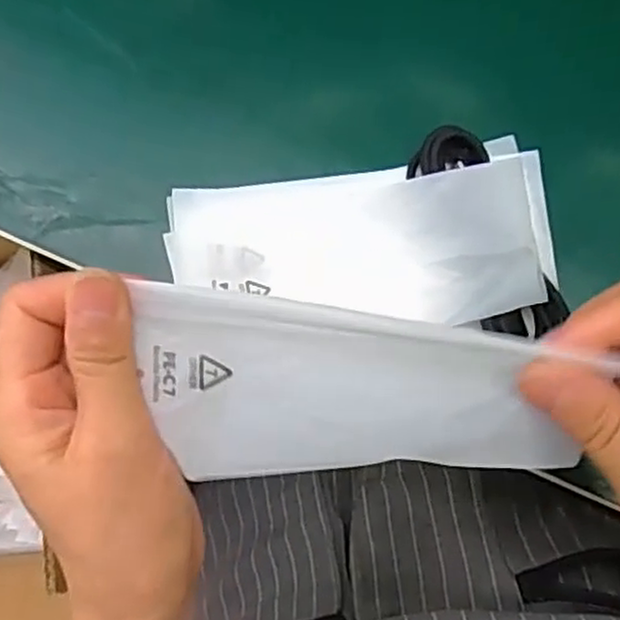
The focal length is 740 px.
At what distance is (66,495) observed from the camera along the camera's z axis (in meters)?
0.22

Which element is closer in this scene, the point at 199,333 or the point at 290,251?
the point at 199,333

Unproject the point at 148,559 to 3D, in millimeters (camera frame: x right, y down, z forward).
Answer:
(-50, 77, 225)

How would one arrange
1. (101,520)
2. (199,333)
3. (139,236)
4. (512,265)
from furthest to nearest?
(139,236)
(512,265)
(199,333)
(101,520)

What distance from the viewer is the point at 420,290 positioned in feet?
1.08

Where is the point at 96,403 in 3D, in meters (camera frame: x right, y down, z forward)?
(-0.065, 0.029, 0.224)

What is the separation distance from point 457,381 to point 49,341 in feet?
0.43

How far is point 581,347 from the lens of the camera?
0.22 metres

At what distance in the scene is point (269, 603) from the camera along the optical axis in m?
0.38

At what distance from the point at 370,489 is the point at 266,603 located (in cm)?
8.1

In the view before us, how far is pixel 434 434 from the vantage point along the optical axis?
0.796 feet

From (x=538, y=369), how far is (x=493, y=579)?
152 mm

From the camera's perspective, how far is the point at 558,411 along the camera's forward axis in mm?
221

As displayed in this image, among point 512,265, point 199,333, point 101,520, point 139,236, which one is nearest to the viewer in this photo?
point 101,520

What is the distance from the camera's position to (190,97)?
2.381 ft

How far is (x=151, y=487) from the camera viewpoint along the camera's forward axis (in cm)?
22.3

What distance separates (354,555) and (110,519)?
183 millimetres

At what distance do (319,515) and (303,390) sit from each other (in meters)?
0.17

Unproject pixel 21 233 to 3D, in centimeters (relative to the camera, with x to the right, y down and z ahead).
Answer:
(-13.7, -3.6, 35.5)

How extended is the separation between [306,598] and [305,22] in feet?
1.77

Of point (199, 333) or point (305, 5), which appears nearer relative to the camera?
point (199, 333)

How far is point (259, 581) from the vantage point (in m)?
0.39

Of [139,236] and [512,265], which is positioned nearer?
[512,265]
